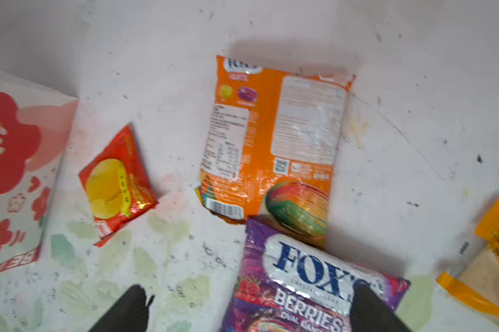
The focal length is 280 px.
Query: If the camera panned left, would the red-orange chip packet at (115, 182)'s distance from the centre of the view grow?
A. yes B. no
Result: B
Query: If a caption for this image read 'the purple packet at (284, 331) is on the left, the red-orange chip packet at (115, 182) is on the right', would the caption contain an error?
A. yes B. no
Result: A
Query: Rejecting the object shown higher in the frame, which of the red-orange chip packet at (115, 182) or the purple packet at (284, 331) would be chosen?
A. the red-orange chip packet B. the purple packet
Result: B
